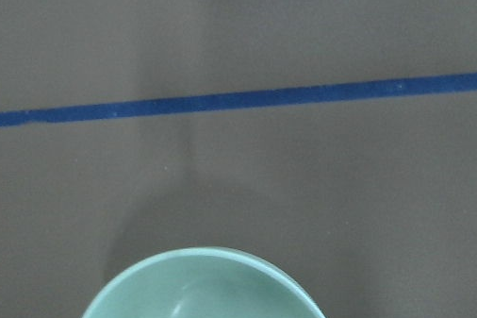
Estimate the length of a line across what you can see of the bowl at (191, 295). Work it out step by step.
Physical size ≈ 10.6 cm
Edges: (96, 296), (309, 296)
Size in pixels = 309 − 96 = 213 px
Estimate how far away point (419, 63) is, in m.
0.24
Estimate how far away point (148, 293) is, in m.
0.24
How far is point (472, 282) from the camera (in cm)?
23.6
